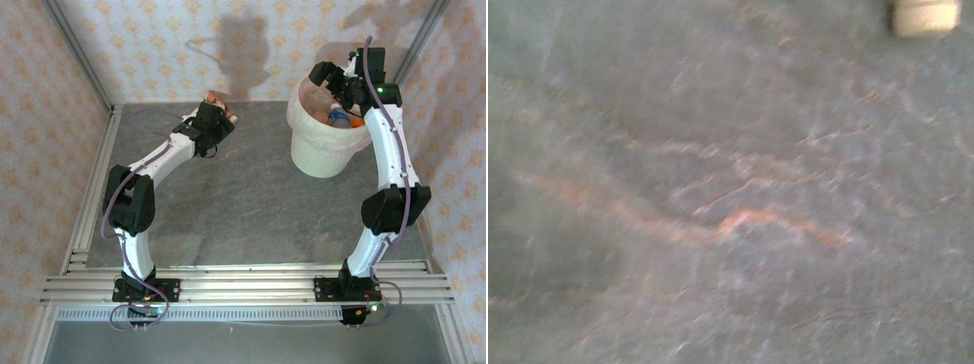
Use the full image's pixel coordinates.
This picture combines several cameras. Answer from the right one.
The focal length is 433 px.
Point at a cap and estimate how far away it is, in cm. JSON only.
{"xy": [925, 7], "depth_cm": 22.9}
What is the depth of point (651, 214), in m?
0.189
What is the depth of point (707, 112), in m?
0.198
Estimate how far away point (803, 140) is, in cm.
22.7
